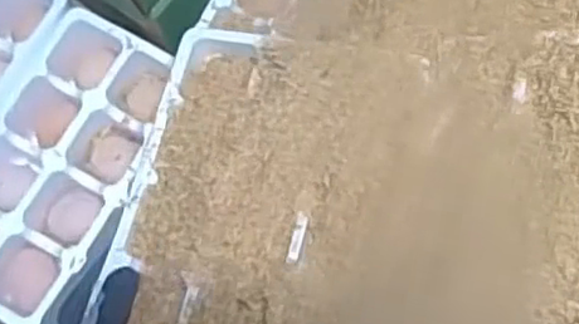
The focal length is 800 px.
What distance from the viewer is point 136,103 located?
0.69 m

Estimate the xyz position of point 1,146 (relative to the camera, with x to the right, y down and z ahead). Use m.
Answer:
(-0.235, -0.013, 0.666)

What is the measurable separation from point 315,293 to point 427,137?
0.13 metres

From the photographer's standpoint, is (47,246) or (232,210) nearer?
(232,210)

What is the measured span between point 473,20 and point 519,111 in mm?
146

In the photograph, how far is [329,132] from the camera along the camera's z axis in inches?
21.17

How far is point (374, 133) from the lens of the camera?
53.6cm

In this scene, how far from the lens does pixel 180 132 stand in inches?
21.84

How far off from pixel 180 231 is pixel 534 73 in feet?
0.84

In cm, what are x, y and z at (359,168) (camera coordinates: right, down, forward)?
(4.6, 0.4, 52.2)

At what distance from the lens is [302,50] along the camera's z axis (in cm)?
56.2

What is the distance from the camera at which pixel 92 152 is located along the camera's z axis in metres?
0.68

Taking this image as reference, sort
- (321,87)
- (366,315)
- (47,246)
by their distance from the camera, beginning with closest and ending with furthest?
(366,315) < (321,87) < (47,246)

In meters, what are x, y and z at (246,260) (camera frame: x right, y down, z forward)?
(-0.027, 0.063, 0.517)

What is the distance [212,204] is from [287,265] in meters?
0.07

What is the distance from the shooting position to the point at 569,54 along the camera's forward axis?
51.0cm

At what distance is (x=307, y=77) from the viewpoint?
0.55 meters

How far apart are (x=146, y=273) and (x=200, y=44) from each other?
17.3 centimetres

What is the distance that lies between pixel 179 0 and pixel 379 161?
9.86 inches

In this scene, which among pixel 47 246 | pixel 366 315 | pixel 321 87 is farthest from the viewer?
pixel 47 246

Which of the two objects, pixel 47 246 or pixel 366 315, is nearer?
pixel 366 315

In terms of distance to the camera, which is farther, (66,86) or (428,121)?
(66,86)

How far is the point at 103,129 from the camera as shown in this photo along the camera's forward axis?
682 mm
